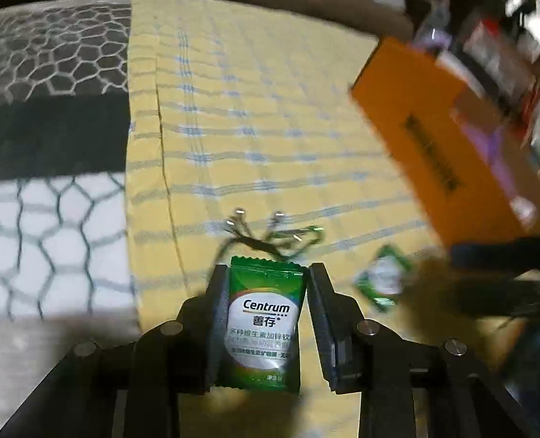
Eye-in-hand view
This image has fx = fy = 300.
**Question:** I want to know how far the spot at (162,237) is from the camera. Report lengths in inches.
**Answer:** Maybe 6.6 in.

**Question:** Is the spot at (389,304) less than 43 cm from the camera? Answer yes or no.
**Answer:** yes

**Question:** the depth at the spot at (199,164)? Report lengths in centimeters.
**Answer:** Looks like 20.3 cm.

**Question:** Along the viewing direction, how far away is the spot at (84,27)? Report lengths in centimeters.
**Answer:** I'd say 24.9 cm.

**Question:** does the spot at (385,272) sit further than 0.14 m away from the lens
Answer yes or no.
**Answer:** yes

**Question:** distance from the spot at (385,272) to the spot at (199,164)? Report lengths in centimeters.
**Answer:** They're about 15.7 cm apart.

